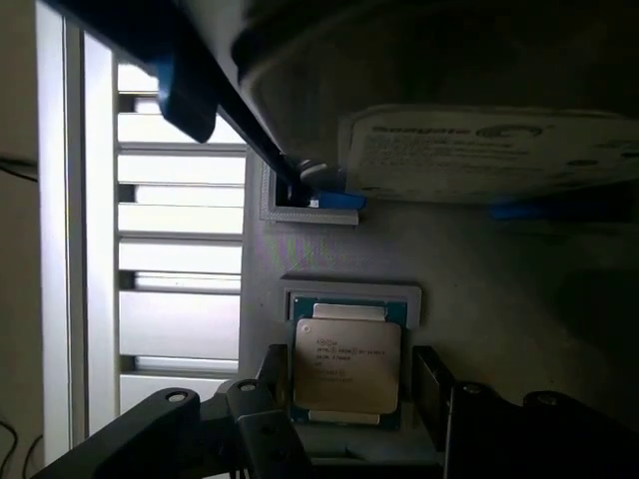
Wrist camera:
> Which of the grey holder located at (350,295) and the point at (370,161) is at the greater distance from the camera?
the grey holder located at (350,295)
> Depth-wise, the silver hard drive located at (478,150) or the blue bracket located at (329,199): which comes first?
the silver hard drive
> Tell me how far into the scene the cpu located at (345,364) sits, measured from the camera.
about 155 mm
